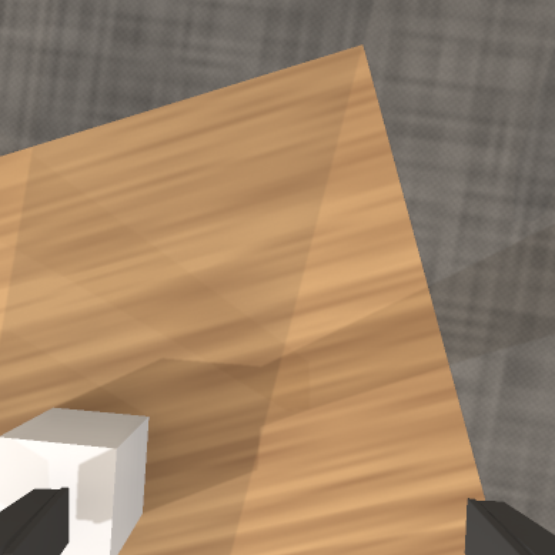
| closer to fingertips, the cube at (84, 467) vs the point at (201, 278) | The cube at (84, 467) |
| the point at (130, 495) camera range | 5.8 inches |
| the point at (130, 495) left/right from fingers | 1.6 inches to the left |
